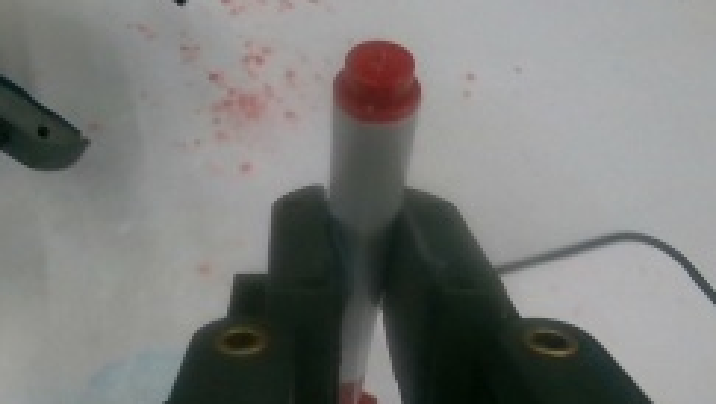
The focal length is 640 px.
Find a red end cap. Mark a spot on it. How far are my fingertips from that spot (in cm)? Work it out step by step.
Where the fingertips would meet: pixel (356, 261), depth ~ 11.2 cm
Red end cap: pixel (378, 92), depth ~ 7.9 cm
Forward = object depth - fingertip depth = 7.9 - 11.2 = -3.3 cm
Right of the fingertips ~ 0.0 cm
Down from the fingertips ~ -2.3 cm
Straight-line distance = sqrt(forward**2 + right**2 + down**2) = sqrt((-3.3)**2 + 0.0**2 + (-2.3)**2) = 4.0 cm
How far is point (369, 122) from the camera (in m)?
0.081
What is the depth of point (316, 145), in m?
0.238
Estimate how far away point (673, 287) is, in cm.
21.1
